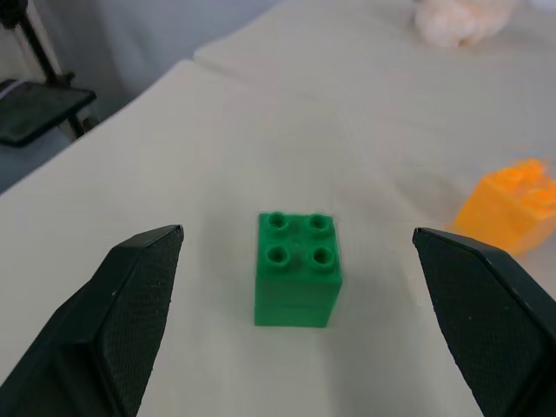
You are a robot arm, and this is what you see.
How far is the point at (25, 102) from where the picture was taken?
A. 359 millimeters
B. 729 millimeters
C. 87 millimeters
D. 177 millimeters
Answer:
B.
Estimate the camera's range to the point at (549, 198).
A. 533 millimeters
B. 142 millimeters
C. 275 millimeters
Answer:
B.
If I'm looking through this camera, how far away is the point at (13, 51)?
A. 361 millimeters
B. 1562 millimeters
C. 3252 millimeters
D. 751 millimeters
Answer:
D.
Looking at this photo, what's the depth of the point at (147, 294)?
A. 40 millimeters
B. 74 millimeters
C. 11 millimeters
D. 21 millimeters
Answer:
B.
